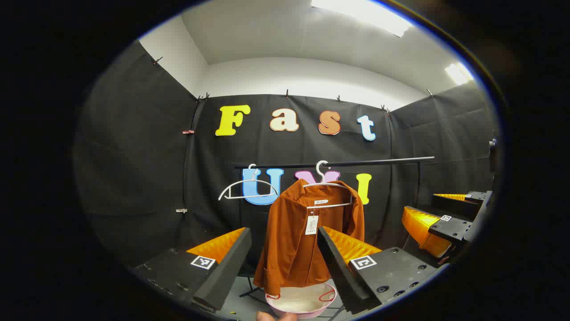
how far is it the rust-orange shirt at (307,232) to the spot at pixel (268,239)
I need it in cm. about 16 cm
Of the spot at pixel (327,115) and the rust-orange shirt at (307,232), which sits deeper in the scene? the spot at pixel (327,115)
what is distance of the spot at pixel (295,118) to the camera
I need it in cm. about 116 cm
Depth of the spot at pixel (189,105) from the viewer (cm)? about 100 cm
